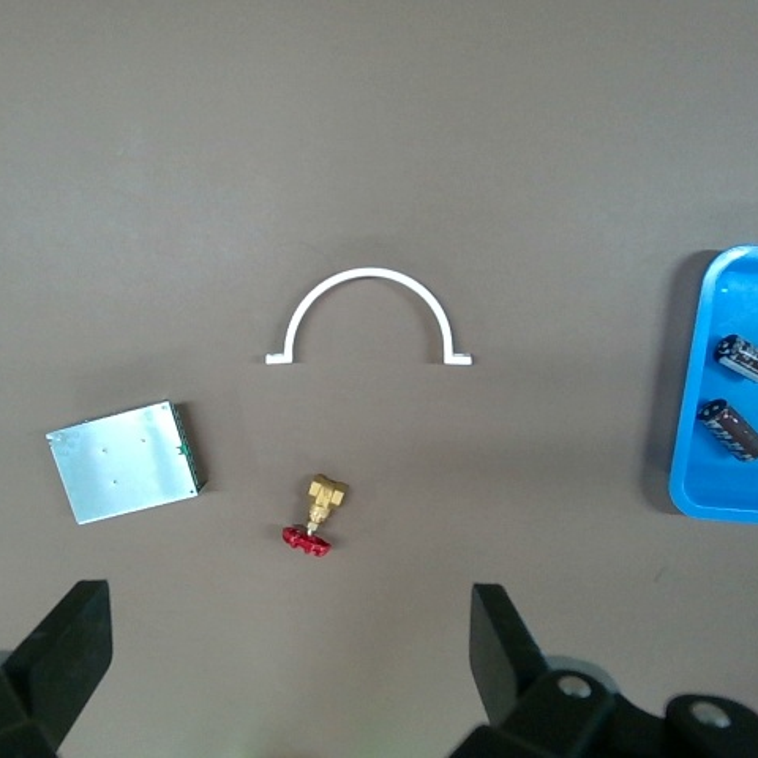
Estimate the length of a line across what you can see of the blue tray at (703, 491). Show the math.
Real size ≈ 26.4 cm
Edges: (748, 245), (748, 521)
Apparent size = 521 - 245 = 276 px
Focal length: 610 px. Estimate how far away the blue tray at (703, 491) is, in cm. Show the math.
Distance from the camera = focal length × real size / apparent size = 610 × 26.4 / 276 = 58.3 cm
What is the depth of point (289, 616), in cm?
66.1
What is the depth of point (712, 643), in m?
0.646
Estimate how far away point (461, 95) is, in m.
0.570
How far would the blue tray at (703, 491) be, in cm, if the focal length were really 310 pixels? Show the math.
Distance from the camera = focal length × real size / apparent size = 310 × 26.4 / 276 = 29.7 cm
